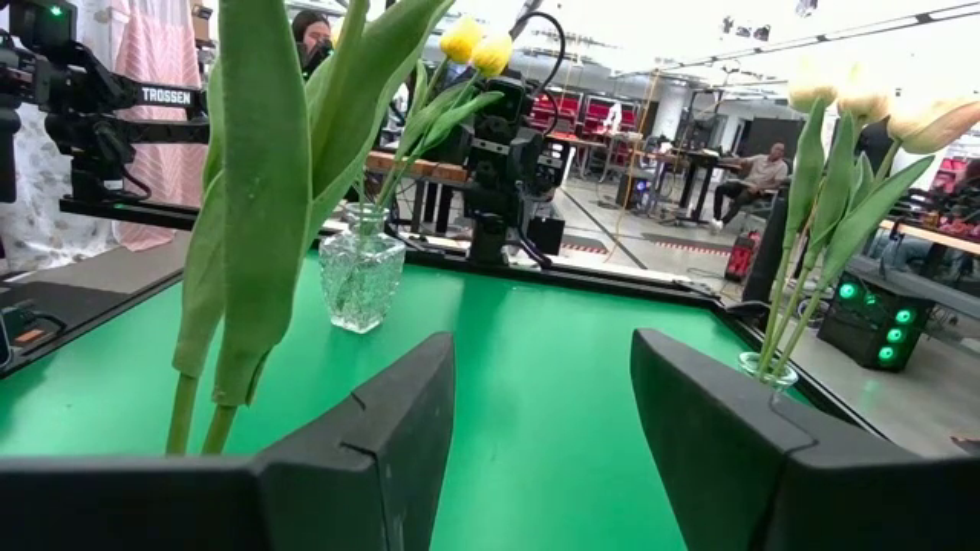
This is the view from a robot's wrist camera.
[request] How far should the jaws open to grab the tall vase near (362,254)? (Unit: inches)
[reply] 3.4in
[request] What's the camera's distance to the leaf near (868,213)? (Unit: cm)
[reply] 32.1cm
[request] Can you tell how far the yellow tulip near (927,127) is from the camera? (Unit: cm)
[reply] 32.3cm
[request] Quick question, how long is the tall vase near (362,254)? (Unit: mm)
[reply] 139mm
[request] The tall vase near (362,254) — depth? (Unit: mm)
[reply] 506mm
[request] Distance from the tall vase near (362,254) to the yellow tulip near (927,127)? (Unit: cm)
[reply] 46.2cm
